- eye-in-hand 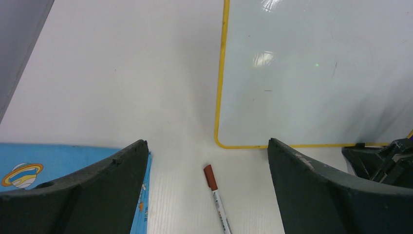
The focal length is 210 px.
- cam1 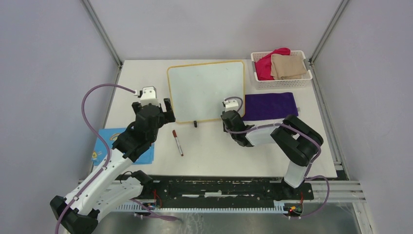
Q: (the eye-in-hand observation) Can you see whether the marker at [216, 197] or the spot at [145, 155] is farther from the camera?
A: The marker at [216, 197]
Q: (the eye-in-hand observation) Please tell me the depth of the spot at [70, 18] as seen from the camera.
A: 435 mm
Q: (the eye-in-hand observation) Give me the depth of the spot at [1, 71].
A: 393 mm
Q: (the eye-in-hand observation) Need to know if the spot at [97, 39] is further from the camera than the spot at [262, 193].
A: Yes
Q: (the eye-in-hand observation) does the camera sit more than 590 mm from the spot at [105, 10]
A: No
